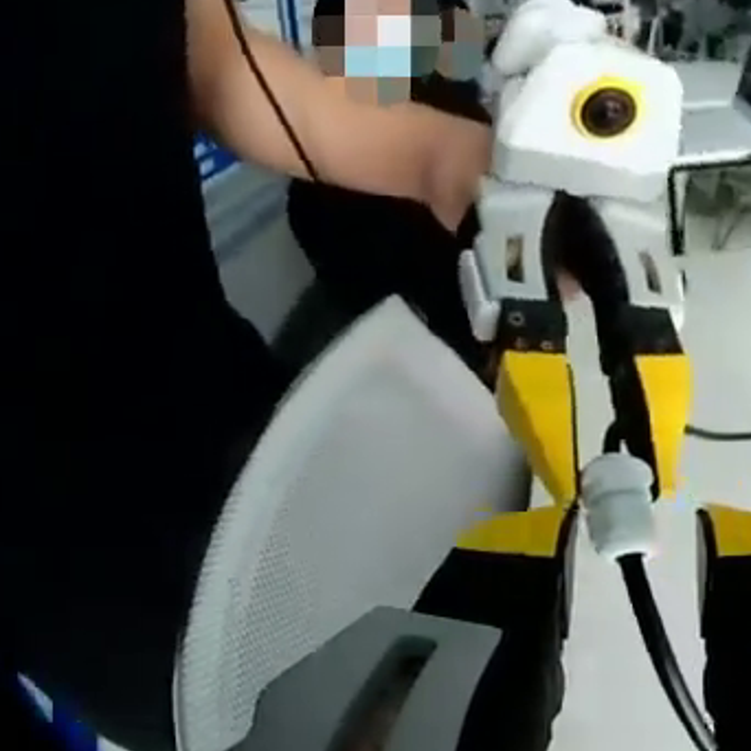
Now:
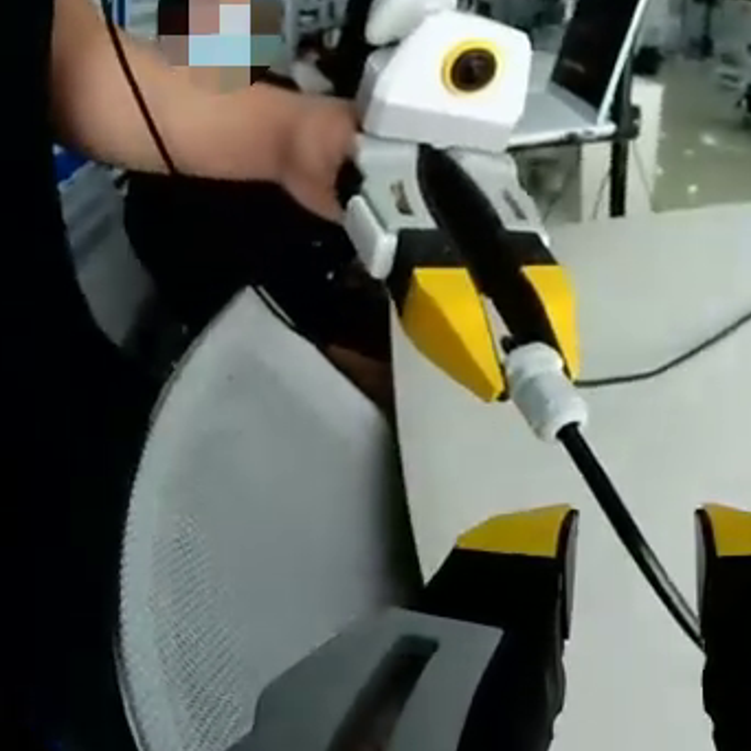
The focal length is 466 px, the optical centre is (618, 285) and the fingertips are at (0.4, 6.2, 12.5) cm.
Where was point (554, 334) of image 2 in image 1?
[652, 440]
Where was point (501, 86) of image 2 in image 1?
[642, 130]
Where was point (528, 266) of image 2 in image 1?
[644, 356]
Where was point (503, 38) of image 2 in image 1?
[645, 74]
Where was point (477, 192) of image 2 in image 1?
[609, 253]
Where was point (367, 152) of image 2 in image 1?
[492, 198]
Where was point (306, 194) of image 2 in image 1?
[447, 221]
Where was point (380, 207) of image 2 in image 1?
[489, 268]
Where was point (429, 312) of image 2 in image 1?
[513, 403]
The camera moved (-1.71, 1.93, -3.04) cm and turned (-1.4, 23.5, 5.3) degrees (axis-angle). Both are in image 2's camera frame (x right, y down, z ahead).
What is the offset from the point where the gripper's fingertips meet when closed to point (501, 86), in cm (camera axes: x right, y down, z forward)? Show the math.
In image 1: (642, 130)
Lens distortion: too large to triangulate
Estimated depth ≈ 18.5 cm
Right of the camera ≈ -5.1 cm
Down from the camera ≈ -8.6 cm
Offset = (right, down, depth) − fingertips = (-5.1, -8.6, 18.5) − (0.4, 6.2, 12.5) = (-5.5, -14.8, 6.0) cm
Would the fingertips close on that exact spot? no
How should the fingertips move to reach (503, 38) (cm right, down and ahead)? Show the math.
In image 1: (645, 74)
Lens distortion: too large to triangulate
Estimated depth ≈ 17.2 cm
Right of the camera ≈ -4.8 cm
Down from the camera ≈ -10.4 cm
Offset = (right, down, depth) − fingertips = (-4.8, -10.4, 17.2) − (0.4, 6.2, 12.5) = (-5.2, -16.6, 4.7) cm
Would the fingertips close on that exact spot? no
